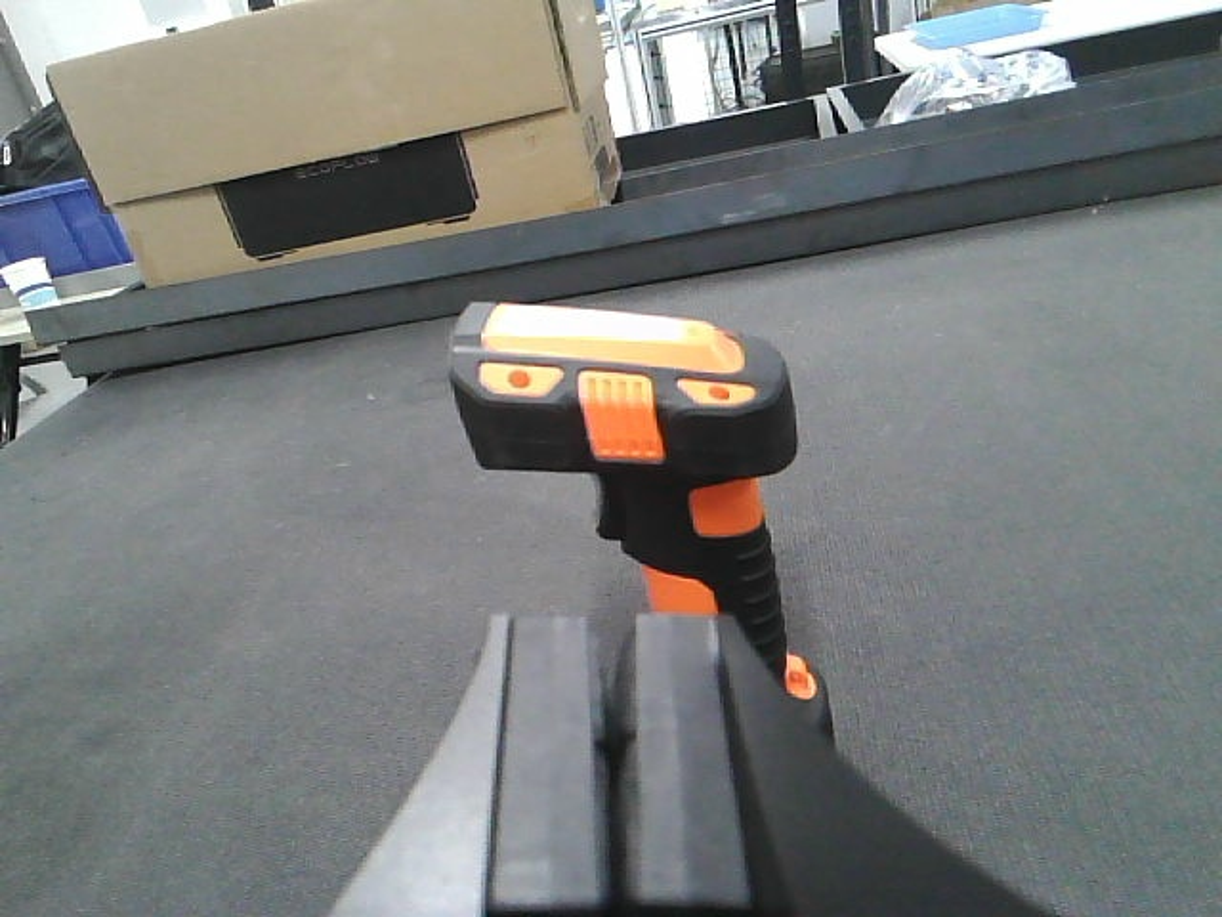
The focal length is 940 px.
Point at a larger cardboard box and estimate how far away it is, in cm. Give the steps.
Pixel: (316, 128)
Opposite edges: (90, 169), (603, 78)
Span in the image = √((603 − 90)² + (169 − 78)²) = 521 px
Actual span ≈ 50.6 cm
Depth = focal length × actual span / span in the image = 940 × 50.6 / 521 = 91.3 cm
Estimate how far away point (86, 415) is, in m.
0.910
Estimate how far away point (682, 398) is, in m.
0.272
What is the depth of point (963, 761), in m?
0.335
